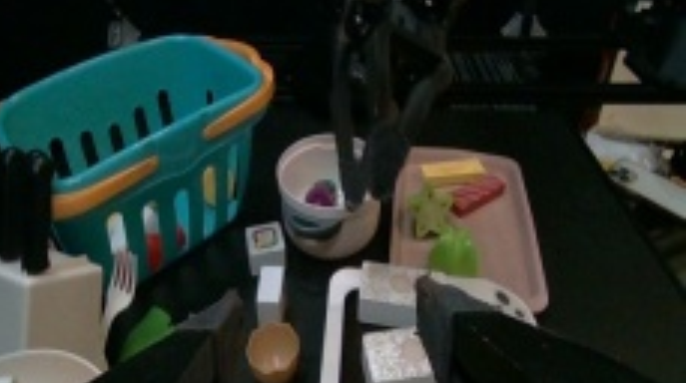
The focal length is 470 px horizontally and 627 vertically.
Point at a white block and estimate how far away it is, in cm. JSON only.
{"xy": [396, 366], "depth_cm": 32.2}
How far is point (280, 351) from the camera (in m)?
0.374
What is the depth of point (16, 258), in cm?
28.5
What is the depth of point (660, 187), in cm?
80.3
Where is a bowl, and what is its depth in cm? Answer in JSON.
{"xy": [271, 348], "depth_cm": 37.5}
